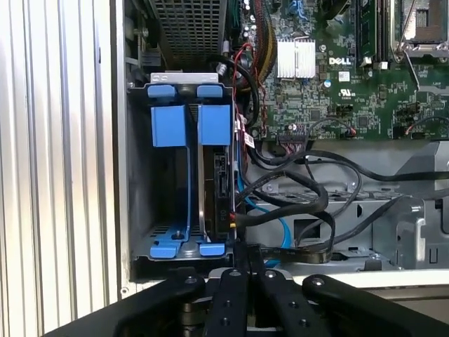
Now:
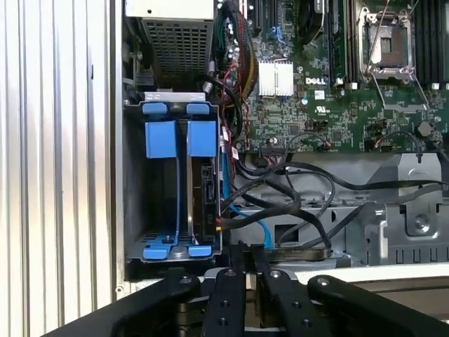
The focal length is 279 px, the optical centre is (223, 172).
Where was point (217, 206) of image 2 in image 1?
[231, 200]
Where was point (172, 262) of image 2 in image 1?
[182, 260]
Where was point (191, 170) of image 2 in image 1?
[203, 161]
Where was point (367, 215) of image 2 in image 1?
[400, 210]
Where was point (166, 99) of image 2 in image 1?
[174, 80]
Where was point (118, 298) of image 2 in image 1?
[122, 298]
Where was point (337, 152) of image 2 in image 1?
[363, 140]
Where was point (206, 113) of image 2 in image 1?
[219, 96]
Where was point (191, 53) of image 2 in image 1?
[202, 29]
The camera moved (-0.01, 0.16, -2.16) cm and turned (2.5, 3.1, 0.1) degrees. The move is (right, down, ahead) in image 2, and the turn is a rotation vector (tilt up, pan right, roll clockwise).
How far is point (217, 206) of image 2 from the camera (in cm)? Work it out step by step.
In image 1: (231, 200)
Lens distortion: small
Without the rotation = (231, 200) rotated by (-2.5, -3.1, -0.1) degrees = (216, 212)
Shift in y = 212 - 206 = 6 px, too small to triangulate
Estimated depth ≈ 20.7 cm
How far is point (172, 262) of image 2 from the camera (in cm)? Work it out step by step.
In image 1: (182, 260)
Lens distortion: small
Without the rotation = (182, 260) rotated by (-2.5, -3.1, -0.1) degrees = (166, 275)
Shift in y = 275 - 262 = 13 px
Pixels from centre = 275 - 172 = 103 px
Depth = (focal length × move down - pixels from centre × move ahead) / shift = (279 × 0.16 - 103 × (-2.16)) / 13 = (44.64 - (-222.48)) / 13 = 267.12 / 13 = 20.5 cm
